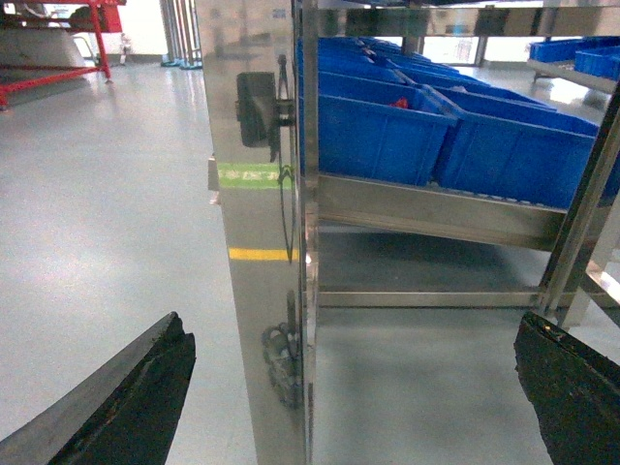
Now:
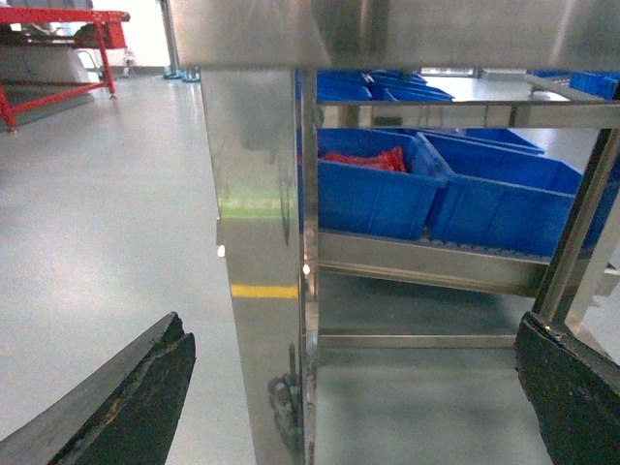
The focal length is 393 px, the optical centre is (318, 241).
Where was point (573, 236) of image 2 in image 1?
[595, 176]
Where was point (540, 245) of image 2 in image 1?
[556, 195]
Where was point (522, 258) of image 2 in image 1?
[537, 206]
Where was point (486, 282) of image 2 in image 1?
[499, 233]
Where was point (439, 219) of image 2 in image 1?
[448, 164]
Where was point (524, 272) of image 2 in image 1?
[540, 222]
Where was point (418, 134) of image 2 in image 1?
[423, 86]
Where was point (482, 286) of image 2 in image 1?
[495, 238]
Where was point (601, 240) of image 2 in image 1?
out of view
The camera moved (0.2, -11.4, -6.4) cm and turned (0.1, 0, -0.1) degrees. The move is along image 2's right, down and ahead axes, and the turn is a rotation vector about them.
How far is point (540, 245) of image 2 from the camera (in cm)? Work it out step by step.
In image 1: (556, 195)
Lens distortion: small
With the camera's turn undone = (556, 195) rotated by (-0.1, 0, 0.1) degrees = (556, 196)
Disparity in y = 196 - 245 = -49 px
Pixels from centre = 196 - 241 = -45 px
Depth = (focal length × move down - pixels from centre × move ahead) / disparity = (393 × (-11.4) - (-45) × (-6.4)) / (-49) = (-4480.2 - 288) / (-49) = -4768.2 / (-49) = 97.3 cm
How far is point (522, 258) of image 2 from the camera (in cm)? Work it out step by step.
In image 1: (537, 206)
Lens distortion: small
With the camera's turn undone = (537, 206) rotated by (-0.1, 0, 0.1) degrees = (537, 207)
Disparity in y = 207 - 258 = -51 px
Pixels from centre = 207 - 241 = -34 px
Depth = (focal length × move down - pixels from centre × move ahead) / disparity = (393 × (-11.4) - (-34) × (-6.4)) / (-51) = (-4480.2 - 217.6) / (-51) = -4697.8 / (-51) = 92.1 cm
